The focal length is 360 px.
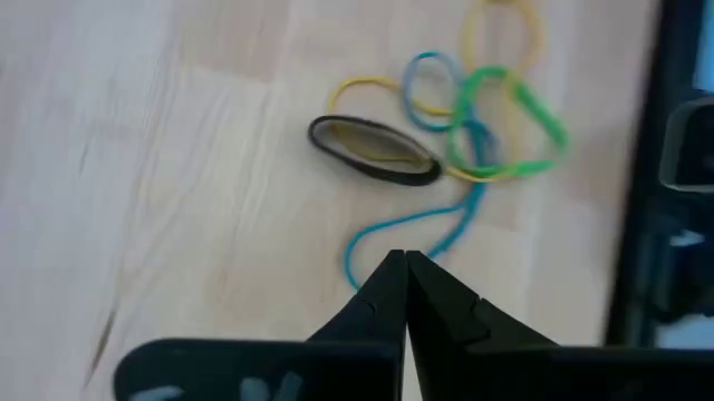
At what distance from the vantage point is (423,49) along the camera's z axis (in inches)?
6.94

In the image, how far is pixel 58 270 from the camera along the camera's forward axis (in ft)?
0.49

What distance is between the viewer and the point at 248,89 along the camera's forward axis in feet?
0.54

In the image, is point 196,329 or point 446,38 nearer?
point 196,329

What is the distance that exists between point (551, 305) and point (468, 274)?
0.05m

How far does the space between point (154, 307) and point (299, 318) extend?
0.06 metres

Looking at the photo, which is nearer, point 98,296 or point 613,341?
point 98,296

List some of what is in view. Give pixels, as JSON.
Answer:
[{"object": "blue rubber band", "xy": [446, 227]}, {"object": "wide black band", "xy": [374, 150]}, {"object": "green band", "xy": [508, 124]}]

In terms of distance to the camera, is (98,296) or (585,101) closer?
(98,296)

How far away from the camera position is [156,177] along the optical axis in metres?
0.16

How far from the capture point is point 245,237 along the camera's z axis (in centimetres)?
16.1

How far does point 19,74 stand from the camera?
0.15 meters

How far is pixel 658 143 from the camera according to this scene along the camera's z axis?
0.18m

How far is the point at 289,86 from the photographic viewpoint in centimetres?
16.6

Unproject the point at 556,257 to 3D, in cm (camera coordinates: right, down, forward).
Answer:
(10.0, 2.7, 18.4)

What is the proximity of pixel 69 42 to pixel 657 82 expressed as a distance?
28.8 cm

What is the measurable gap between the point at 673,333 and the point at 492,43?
0.583 feet

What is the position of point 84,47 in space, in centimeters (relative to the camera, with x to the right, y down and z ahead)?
(-11.8, -6.7, 15.3)
